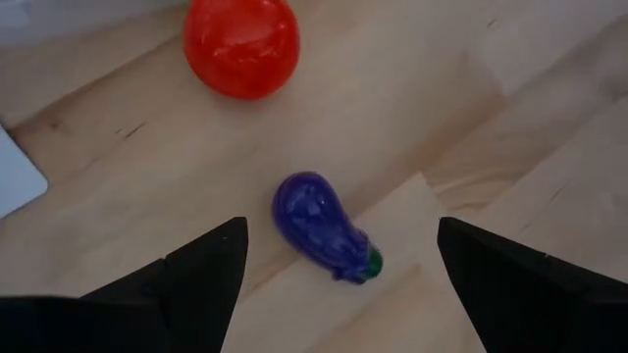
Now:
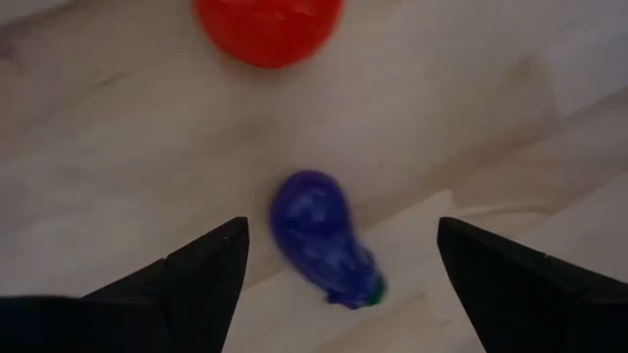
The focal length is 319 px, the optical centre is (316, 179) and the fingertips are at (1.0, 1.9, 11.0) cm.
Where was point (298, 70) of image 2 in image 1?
[277, 96]
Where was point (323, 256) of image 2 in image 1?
[326, 242]
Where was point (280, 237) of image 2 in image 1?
[286, 232]
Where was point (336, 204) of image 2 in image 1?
[325, 196]
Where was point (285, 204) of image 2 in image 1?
[284, 202]
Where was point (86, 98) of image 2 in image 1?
[118, 147]
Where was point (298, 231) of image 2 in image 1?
[301, 223]
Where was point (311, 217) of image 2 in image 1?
[308, 209]
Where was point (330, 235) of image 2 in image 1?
[328, 223]
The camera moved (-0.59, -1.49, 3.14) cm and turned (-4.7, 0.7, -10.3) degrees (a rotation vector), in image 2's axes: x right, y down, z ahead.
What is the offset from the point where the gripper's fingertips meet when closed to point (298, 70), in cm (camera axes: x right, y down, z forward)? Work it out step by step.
In image 1: (277, 96)
Lens distortion: small
With the camera's turn undone = (277, 96) rotated by (4.7, -0.7, 10.3) degrees = (290, 61)
Parallax in y = 61 - 70 = -9 px, too small to triangulate
Depth ≈ 14.3 cm
Right of the camera = (x - centre x) * depth / focal length = (298 - 316) * 14.3 / 319 = -0.8 cm
Down from the camera = (y - centre y) * depth / focal length = (70 - 179) * 14.3 / 319 = -4.9 cm
From the fingertips = (right, down, depth) - fingertips = (-0.8, -4.9, 14.3) - (1.0, 1.9, 11.0) = (-1.8, -6.8, 3.3) cm
Between the fingers? no
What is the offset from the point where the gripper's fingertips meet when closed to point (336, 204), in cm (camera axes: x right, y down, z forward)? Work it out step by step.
In image 1: (325, 196)
Lens distortion: small
With the camera's turn undone = (325, 196) rotated by (4.7, -0.7, 10.3) degrees = (320, 171)
Parallax in y = 171 - 204 = -33 px
Pixels from centre = 171 - 179 = -8 px
Depth = (focal length * move down - pixels from centre * move ahead) / parallax = (319 * (-1.49) - (-8) * 3.14) / (-33) = (-475.31 - (-25.12)) / (-33) = -450.19 / (-33) = 13.6 cm
Right of the camera = (x - centre x) * depth / focal length = (336 - 316) * 13.6 / 319 = 0.9 cm
Down from the camera = (y - centre y) * depth / focal length = (204 - 179) * 13.6 / 319 = 1.1 cm
From the fingertips = (right, down, depth) - fingertips = (0.9, 1.1, 13.6) - (1.0, 1.9, 11.0) = (-0.1, -0.8, 2.6) cm
Between the fingers? no
